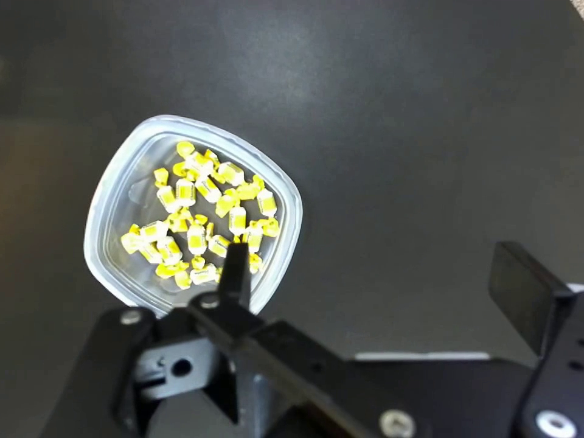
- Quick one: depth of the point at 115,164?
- about 40.3 centimetres
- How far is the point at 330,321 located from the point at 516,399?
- about 36.9 centimetres
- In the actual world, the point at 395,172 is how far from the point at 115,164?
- about 25.7 centimetres
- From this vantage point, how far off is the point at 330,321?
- about 44.7 centimetres
